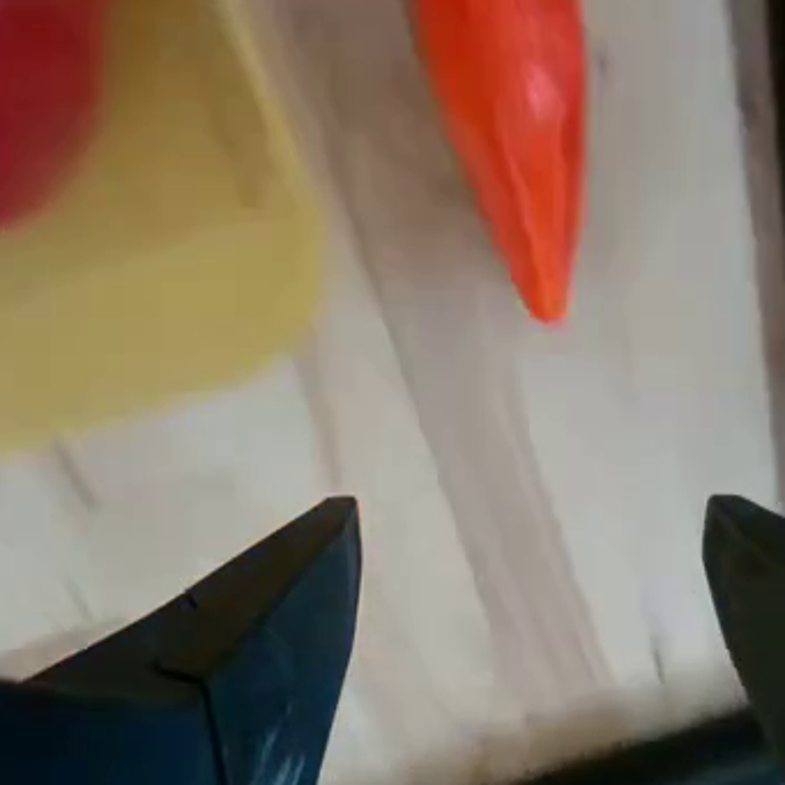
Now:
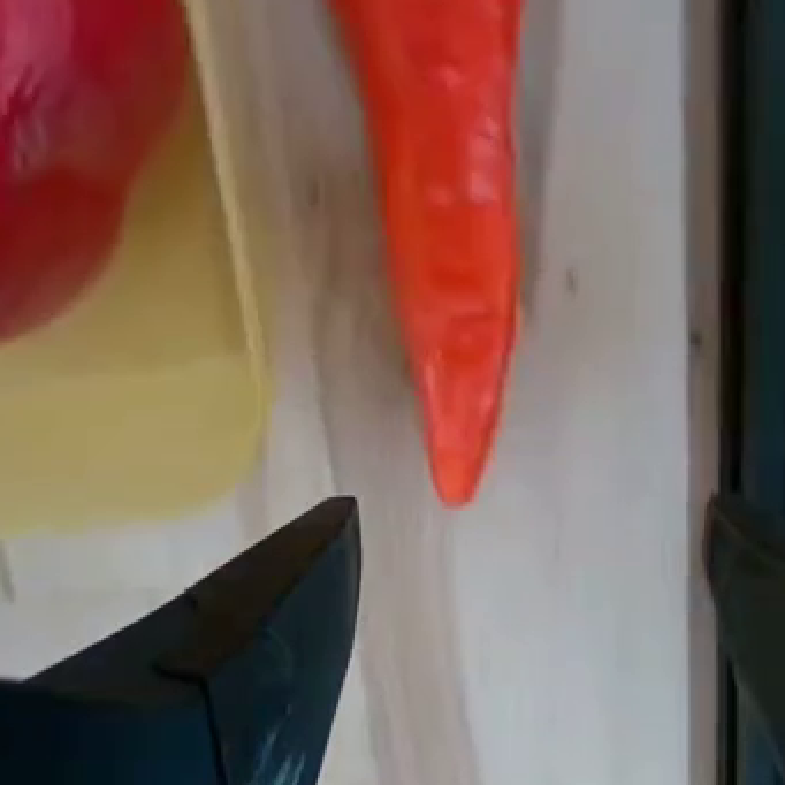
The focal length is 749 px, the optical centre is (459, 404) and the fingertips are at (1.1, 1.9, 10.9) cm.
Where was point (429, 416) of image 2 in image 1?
[510, 235]
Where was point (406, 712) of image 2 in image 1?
[499, 537]
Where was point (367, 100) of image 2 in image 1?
out of view
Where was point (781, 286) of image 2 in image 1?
out of view
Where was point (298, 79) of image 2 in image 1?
out of view
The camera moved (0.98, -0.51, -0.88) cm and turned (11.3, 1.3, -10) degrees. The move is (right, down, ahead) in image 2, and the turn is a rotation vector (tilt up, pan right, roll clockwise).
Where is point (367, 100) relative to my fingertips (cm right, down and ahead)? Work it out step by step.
Same point in image 1: out of view, so can't triangulate
Depth ≈ 14.5 cm
Right of the camera = (x − centre x) × depth ÷ focal length = (367 − 459) × 14.5 ÷ 749 = -1.8 cm
Down from the camera = (y − centre y) × depth ÷ focal length = (100 − 404) × 14.5 ÷ 749 = -5.9 cm
From the fingertips = (right, down, depth) − fingertips = (-1.8, -5.9, 14.5) − (1.1, 1.9, 10.9) = (-2.9, -7.8, 3.6) cm
Between the fingers? no
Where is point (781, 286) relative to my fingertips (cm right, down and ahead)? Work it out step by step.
Same point in image 1: out of view, so can't triangulate
Depth ≈ 16.6 cm
Right of the camera = (x − centre x) × depth ÷ focal length = (781 − 459) × 16.6 ÷ 749 = 7.1 cm
Down from the camera = (y − centre y) × depth ÷ focal length = (286 − 404) × 16.6 ÷ 749 = -2.6 cm
From the fingertips = (right, down, depth) − fingertips = (7.1, -2.6, 16.6) − (1.1, 1.9, 10.9) = (6.0, -4.5, 5.7) cm
Between the fingers? no
